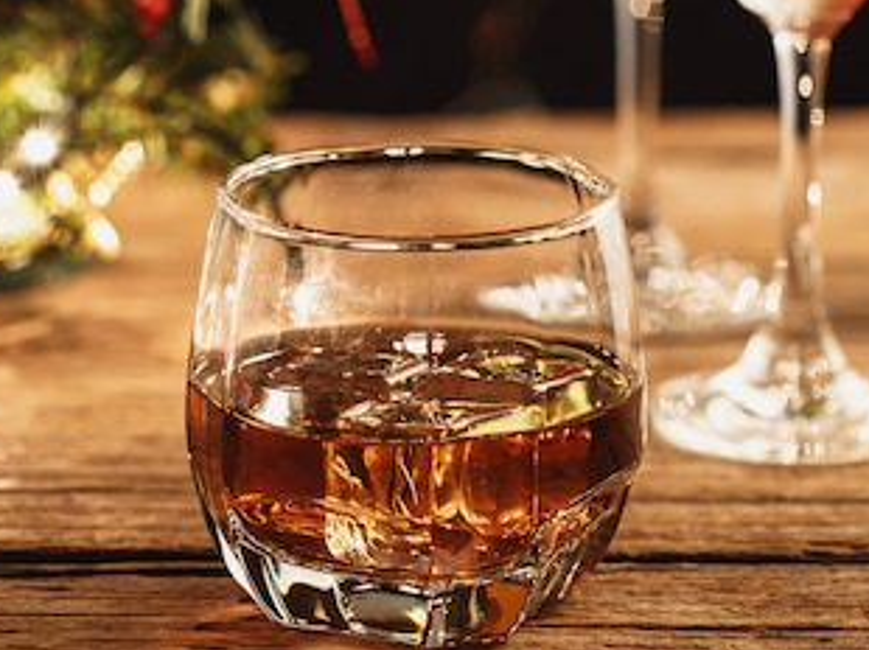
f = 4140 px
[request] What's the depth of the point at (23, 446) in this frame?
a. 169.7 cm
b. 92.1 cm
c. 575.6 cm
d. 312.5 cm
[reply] b. 92.1 cm
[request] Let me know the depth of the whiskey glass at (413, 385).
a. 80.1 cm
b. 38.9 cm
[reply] a. 80.1 cm
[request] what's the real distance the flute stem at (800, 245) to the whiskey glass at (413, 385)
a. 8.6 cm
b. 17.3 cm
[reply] b. 17.3 cm
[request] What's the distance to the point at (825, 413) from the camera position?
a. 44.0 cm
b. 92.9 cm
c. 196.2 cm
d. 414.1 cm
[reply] b. 92.9 cm
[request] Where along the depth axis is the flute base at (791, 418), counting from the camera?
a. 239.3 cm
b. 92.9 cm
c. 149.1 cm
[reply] b. 92.9 cm
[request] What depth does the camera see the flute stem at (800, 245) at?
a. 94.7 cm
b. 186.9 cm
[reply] a. 94.7 cm
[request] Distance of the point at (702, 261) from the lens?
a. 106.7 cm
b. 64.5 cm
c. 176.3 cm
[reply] a. 106.7 cm
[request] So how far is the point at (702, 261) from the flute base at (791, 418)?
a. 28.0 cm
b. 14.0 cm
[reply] b. 14.0 cm
